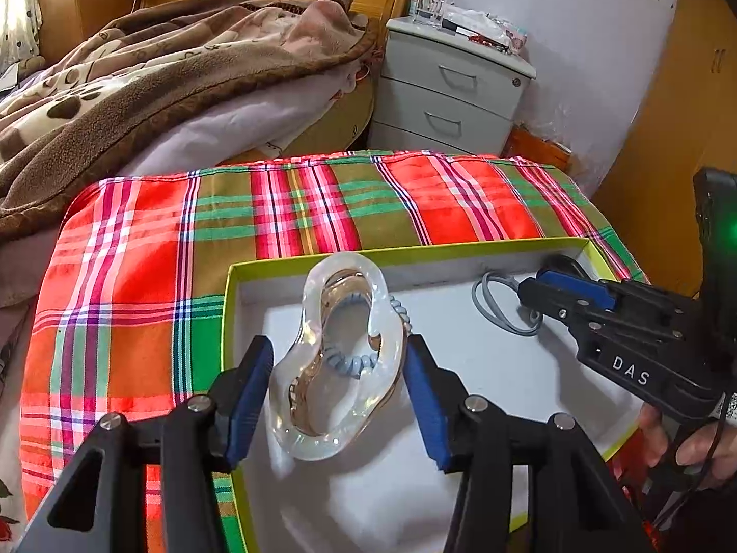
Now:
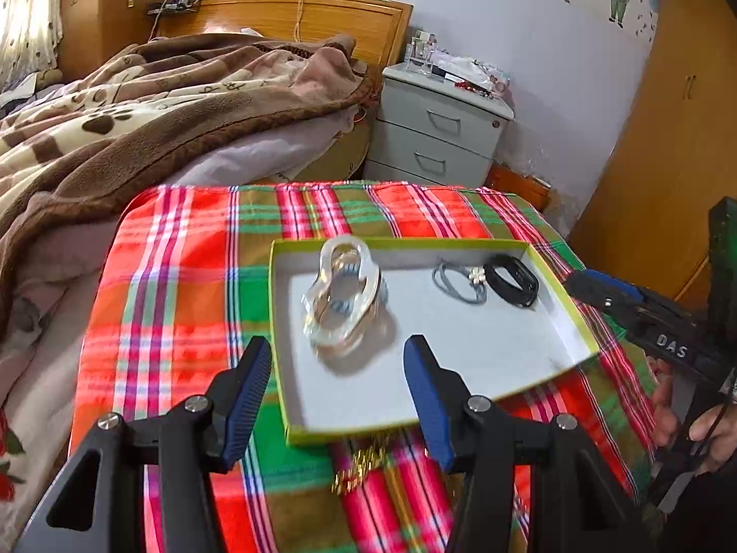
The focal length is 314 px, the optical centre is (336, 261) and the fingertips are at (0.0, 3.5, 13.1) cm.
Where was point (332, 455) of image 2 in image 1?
out of view
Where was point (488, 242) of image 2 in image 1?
[543, 242]
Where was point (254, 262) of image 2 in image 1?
[212, 291]
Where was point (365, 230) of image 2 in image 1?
[377, 226]
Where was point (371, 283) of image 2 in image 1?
[390, 347]
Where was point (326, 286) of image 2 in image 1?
[314, 351]
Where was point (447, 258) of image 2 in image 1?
[493, 266]
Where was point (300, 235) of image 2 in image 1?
[281, 239]
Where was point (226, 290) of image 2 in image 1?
[173, 337]
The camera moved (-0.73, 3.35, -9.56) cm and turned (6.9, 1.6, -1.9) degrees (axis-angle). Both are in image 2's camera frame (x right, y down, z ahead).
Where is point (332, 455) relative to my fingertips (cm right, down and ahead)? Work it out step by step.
Match in image 1: out of view, so can't triangulate
Depth by eye ≈ 16.2 cm
Right of the camera ≈ -0.2 cm
Down from the camera ≈ 11.6 cm
Offset = (right, down, depth) - fingertips = (-0.2, 11.6, 16.2) - (0.0, 3.5, 13.1) = (-0.2, 8.1, 3.1) cm
Is that point where the fingertips would close? no
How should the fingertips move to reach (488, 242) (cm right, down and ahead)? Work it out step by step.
Match in image 1: (543, 242)
Lens distortion: noticeable, but triangulation still works here
Corrected for the turn = (543, 242) rotated by (-6.9, -1.6, 1.9) degrees = (531, 286)
Shift in y = 286 - 242 = 44 px
Pixels from centre = 286 - 261 = 25 px
Depth = (focal length · move down - pixels from centre · move ahead) / shift = (314 · 3.35 - 25 · (-9.56)) / 44 = (1051.9 - (-239)) / 44 = 1290.9 / 44 = 29.3 cm
Right of the camera ≈ 15.6 cm
Down from the camera ≈ -1.9 cm
Offset = (right, down, depth) - fingertips = (15.6, -1.9, 29.3) - (0.0, 3.5, 13.1) = (15.6, -5.4, 16.2) cm
Is that point where the fingertips would close? no
